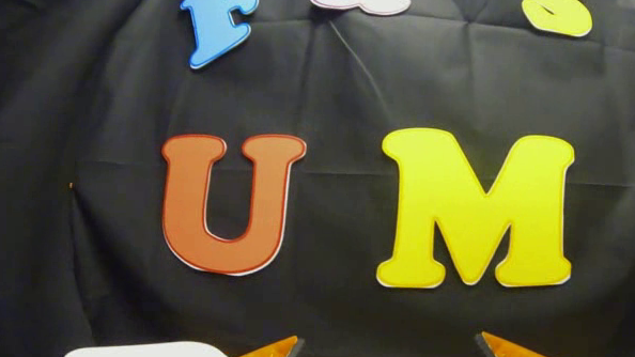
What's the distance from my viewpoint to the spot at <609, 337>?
Approximately 419 mm.

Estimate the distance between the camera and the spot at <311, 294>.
Approximately 566 mm.

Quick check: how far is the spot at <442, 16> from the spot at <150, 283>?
Approximately 859 mm.

